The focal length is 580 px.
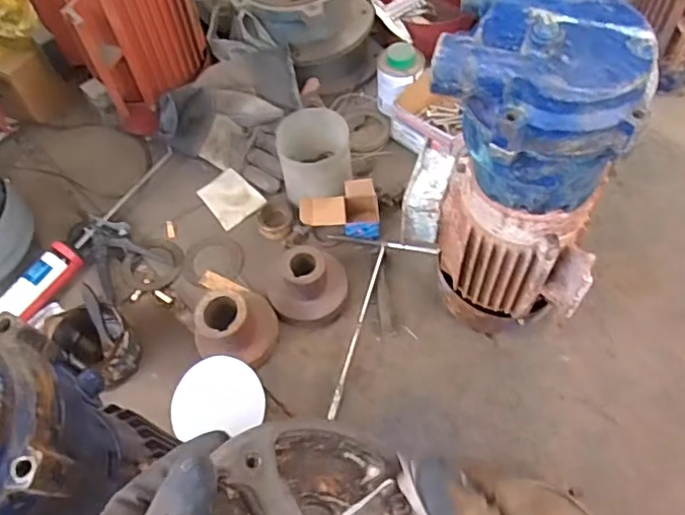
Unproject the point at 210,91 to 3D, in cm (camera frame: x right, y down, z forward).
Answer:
(-21.7, -27.2, 94.9)

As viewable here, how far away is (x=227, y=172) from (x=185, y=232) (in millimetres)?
130

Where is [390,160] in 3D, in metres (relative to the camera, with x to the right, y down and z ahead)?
(0.086, -0.173, 1.035)

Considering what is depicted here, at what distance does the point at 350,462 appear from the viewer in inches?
11.86

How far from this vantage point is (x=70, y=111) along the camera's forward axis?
111.1cm

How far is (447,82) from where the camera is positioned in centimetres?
46.6

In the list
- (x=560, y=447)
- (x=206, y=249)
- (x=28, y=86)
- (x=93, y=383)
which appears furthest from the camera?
(x=28, y=86)

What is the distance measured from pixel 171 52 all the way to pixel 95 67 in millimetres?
142

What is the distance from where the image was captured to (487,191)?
0.599 metres

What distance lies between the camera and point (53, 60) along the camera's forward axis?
3.270 feet

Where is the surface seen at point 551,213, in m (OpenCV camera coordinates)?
(0.213, -0.045, 0.589)

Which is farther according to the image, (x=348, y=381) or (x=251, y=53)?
(x=251, y=53)

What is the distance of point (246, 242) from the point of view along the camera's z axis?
94.6cm

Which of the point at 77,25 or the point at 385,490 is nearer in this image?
the point at 385,490

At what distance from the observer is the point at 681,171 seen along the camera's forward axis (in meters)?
1.007

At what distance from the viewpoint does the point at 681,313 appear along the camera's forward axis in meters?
0.842

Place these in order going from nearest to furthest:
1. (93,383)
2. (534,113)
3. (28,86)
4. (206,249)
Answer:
(534,113) < (93,383) < (206,249) < (28,86)

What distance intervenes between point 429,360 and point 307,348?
0.177 m

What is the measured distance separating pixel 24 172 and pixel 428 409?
2.610 feet

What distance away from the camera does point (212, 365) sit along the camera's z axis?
0.803 m

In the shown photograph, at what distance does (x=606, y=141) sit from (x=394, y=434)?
18.34 inches

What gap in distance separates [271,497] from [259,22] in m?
0.873
